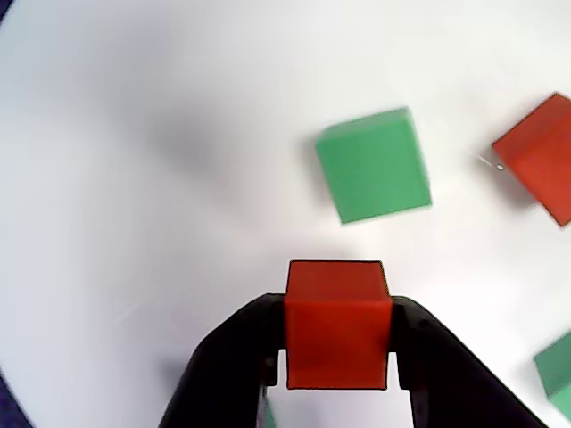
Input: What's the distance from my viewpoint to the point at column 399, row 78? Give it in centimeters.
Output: It's about 11.1 centimeters away.
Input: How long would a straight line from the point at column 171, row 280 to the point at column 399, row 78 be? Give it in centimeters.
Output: approx 8.9 centimeters
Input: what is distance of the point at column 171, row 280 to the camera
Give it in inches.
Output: 5.6 inches, roughly.
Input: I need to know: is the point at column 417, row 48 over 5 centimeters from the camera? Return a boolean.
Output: true
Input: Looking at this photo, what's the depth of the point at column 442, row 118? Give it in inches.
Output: About 4.4 inches.
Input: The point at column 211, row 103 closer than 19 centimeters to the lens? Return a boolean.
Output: true
